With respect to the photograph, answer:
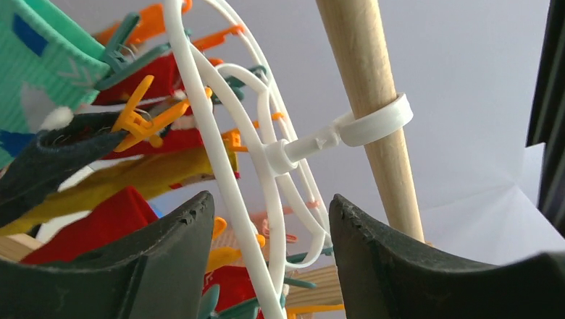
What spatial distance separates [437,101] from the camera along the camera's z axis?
696mm

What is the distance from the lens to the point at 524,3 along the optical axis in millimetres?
574

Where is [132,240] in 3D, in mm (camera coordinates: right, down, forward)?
(-42, 23, 86)

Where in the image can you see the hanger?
(227, 183)

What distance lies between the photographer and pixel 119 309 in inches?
2.33

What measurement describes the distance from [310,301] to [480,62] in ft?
1.925

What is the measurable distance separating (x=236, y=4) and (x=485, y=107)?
0.597m

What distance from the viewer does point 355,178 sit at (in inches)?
33.04

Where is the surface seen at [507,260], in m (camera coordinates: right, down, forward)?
(0.583, 0.261, 0.812)

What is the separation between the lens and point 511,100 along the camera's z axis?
2.359 feet

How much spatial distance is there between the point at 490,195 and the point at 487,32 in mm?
511

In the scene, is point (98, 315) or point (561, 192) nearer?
point (98, 315)

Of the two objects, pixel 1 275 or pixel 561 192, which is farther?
pixel 561 192

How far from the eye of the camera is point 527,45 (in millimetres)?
629

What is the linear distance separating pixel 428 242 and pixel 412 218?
729mm

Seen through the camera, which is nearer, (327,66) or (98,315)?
(98,315)

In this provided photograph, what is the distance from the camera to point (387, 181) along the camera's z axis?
0.241m

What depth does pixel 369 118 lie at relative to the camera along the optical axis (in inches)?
7.54
